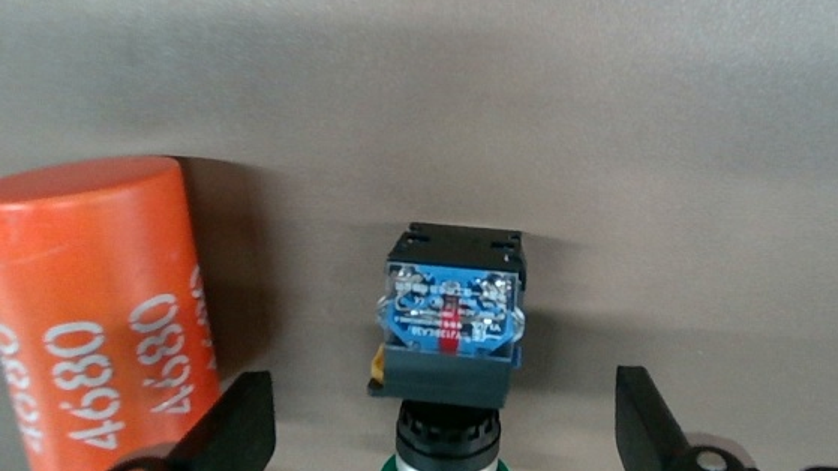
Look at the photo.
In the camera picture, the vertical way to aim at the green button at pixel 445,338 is up.
